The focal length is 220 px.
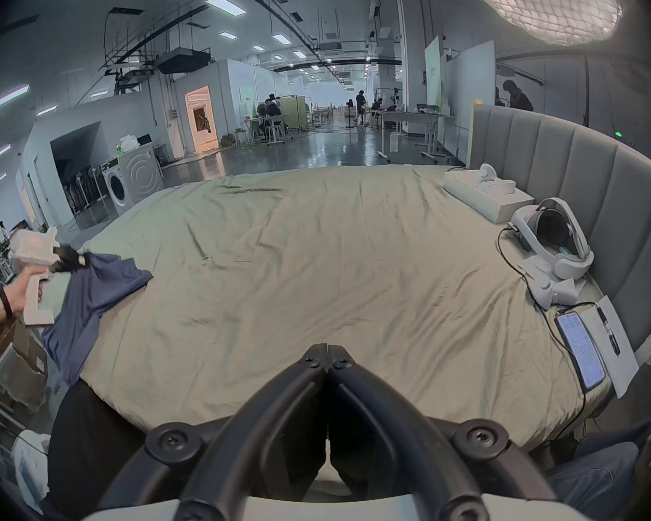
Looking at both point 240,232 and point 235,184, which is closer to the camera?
point 240,232

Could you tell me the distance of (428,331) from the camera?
307 millimetres

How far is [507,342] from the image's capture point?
26.2cm

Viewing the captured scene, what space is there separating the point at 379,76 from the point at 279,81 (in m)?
3.143

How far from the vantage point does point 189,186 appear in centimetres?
108.3

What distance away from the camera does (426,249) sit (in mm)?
465

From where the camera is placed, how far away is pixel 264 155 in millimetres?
4192

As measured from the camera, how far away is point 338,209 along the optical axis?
2.128ft

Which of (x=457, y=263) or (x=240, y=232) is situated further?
(x=240, y=232)

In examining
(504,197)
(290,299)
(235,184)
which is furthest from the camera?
(235,184)

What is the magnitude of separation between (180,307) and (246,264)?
0.167m

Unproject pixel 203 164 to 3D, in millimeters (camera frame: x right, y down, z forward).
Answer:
(-2866, -2227, 4446)

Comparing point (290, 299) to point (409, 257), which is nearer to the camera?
point (290, 299)

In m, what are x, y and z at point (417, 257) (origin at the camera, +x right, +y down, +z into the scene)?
(0.192, -0.005, 0.446)

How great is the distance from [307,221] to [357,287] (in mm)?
276

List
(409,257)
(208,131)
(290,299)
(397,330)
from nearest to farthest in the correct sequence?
1. (397,330)
2. (290,299)
3. (409,257)
4. (208,131)

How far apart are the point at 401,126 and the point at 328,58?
3181 mm

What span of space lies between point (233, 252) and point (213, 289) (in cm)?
12.2

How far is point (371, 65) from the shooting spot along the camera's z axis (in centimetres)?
496.9

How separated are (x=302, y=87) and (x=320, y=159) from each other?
4.416m

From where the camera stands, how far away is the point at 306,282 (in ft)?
1.357

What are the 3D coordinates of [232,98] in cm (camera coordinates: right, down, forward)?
(-285.7, -491.6, 527.9)

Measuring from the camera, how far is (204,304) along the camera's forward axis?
380mm
